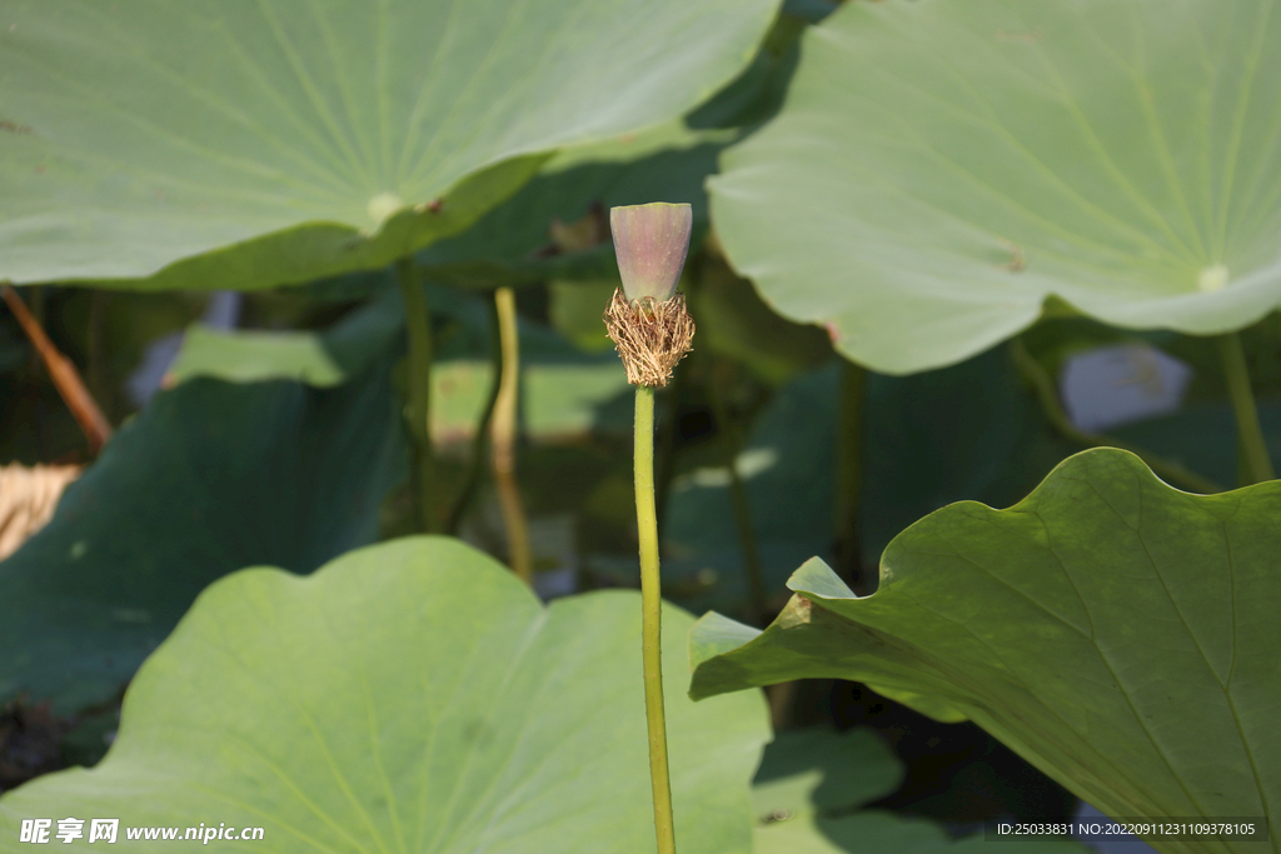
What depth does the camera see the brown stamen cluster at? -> Roughly 0.520 m.
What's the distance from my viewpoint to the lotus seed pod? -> Its depth is about 0.516 m.
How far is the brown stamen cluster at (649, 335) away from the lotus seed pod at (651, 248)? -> roughly 0.034 m
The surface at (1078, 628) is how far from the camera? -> About 0.633 m from the camera.
